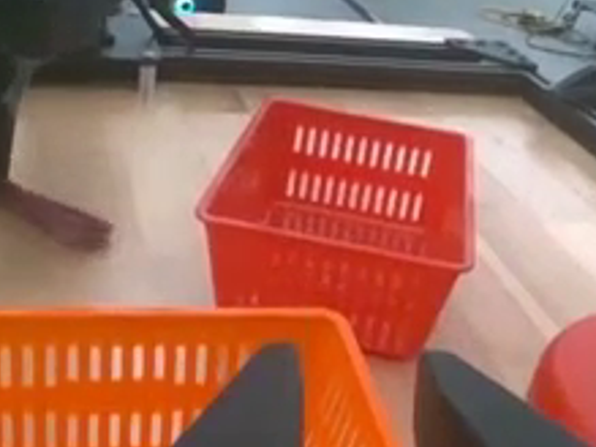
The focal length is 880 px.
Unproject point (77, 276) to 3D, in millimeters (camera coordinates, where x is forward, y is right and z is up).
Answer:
(412, -103, -25)

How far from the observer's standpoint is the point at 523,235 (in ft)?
1.705

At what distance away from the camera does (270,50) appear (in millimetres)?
711

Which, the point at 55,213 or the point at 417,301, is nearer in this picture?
the point at 417,301

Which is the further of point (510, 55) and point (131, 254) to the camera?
point (510, 55)

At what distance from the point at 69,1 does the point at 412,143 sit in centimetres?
19.9

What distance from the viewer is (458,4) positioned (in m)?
3.632

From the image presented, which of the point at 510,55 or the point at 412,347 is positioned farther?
the point at 510,55

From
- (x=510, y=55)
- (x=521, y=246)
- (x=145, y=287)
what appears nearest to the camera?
(x=145, y=287)

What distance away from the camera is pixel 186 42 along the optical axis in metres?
0.678

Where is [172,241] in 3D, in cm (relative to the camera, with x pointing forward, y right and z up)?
(45.4, -6.4, -0.9)

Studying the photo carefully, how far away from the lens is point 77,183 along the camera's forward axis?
1.627 ft

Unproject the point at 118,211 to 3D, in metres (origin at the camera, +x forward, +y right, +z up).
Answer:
(0.473, -0.096, 0.006)

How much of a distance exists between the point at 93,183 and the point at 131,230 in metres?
0.057

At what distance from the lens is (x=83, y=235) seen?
1.464 ft

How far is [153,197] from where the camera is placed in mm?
495

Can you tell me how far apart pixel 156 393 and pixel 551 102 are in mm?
510

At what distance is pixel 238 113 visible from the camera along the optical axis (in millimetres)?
628

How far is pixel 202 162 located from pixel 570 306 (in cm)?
23.4

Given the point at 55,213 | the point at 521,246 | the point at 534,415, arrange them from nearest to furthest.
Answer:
the point at 534,415, the point at 55,213, the point at 521,246

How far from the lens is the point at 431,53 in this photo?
0.761 metres

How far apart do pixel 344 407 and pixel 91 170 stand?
11.09 inches
